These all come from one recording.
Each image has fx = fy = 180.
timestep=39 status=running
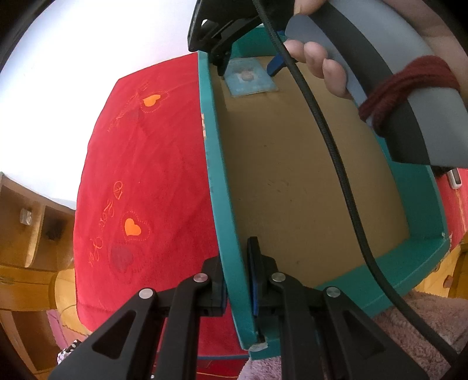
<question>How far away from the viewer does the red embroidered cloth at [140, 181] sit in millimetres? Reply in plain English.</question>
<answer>Estimated at 153 mm.</answer>
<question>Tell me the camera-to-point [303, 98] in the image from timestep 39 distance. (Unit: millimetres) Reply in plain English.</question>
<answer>Depth: 172 mm.</answer>
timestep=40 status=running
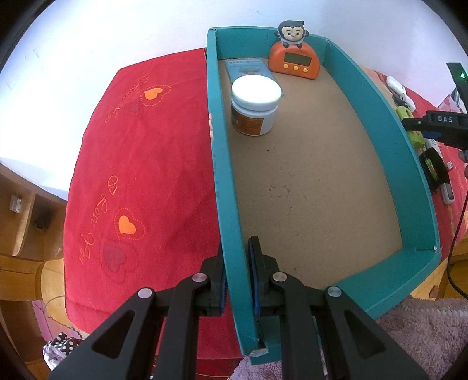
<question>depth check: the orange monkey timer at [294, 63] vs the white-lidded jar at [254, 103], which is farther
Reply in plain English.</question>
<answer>That's the orange monkey timer.</answer>
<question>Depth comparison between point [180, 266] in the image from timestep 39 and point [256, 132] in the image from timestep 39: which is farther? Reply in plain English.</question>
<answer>That would be point [256, 132] in the image from timestep 39.</answer>
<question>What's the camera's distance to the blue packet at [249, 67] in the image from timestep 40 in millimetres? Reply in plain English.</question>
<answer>Looks like 189 mm.</answer>
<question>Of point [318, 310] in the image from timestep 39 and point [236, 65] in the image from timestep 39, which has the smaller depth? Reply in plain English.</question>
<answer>I'd say point [318, 310] in the image from timestep 39.</answer>
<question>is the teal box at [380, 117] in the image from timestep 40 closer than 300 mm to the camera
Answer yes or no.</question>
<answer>Yes.</answer>
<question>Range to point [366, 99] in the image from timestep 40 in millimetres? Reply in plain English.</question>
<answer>Its depth is about 148 mm.</answer>
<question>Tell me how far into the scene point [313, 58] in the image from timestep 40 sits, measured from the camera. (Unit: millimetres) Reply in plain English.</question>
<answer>159 mm from the camera.</answer>
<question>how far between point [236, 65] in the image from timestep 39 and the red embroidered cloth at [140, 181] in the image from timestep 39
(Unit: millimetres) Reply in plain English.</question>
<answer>About 192 mm.</answer>
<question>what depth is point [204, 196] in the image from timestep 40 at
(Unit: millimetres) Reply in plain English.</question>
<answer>Looks like 140 mm.</answer>
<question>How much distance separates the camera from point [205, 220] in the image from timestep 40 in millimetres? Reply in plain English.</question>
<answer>I'd estimate 135 mm.</answer>
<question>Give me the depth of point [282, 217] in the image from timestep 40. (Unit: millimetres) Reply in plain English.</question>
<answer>Point [282, 217] in the image from timestep 40 sits about 135 mm away.</answer>
